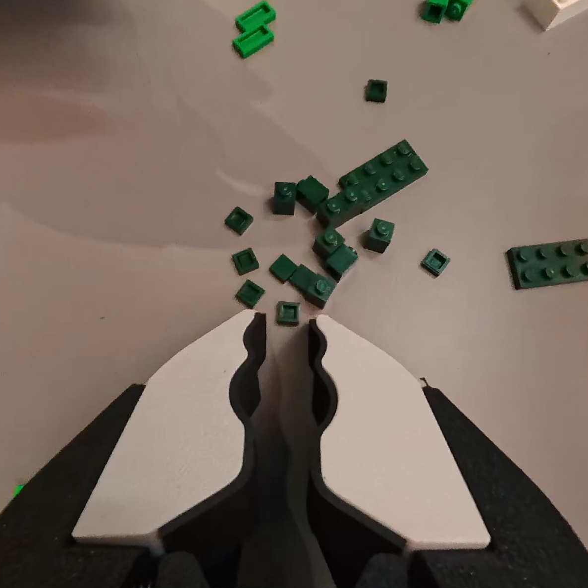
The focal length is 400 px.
- Which is the more distant of the spot at pixel (514, 223) and the spot at pixel (551, 534)?
- The spot at pixel (514, 223) is farther.
- Depth reading at the spot at pixel (530, 176) (inches)?
- Approximately 6.8 inches.
- Depth reading at the spot at pixel (333, 283) (inches)?
- Close to 5.7 inches.
- Find the distance between the spot at pixel (569, 6) and the camera. (Unit: inches)
- Estimated at 7.3 inches.
- depth from camera for the spot at pixel (117, 214)
(Unit: inches)
- 6.2 inches from the camera.
- What's the depth to the spot at pixel (94, 146) (inches)?
- Approximately 6.5 inches.
